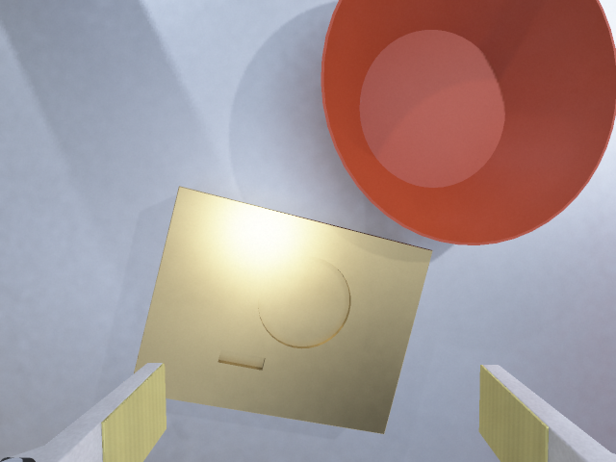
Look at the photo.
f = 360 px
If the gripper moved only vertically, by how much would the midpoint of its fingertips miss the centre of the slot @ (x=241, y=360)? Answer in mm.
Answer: 37 mm
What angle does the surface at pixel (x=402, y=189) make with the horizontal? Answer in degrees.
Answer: 53 degrees
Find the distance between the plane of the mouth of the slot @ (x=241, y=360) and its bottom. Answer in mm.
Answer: 3 mm
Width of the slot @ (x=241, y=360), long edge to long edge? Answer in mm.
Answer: 7 mm
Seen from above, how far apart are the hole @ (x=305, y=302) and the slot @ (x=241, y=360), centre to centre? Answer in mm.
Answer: 47 mm
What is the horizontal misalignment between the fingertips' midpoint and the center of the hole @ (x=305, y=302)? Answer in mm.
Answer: 10 mm
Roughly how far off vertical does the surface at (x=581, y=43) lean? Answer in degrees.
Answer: 32 degrees
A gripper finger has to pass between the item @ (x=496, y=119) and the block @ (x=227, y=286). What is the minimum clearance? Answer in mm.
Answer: 16 mm
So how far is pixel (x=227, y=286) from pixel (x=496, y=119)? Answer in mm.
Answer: 199 mm
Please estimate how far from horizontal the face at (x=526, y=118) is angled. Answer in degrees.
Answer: 53 degrees
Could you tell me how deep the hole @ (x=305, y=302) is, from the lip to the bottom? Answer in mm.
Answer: 3 mm
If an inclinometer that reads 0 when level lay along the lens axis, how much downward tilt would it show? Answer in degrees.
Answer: 81 degrees
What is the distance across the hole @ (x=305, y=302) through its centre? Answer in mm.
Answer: 52 mm
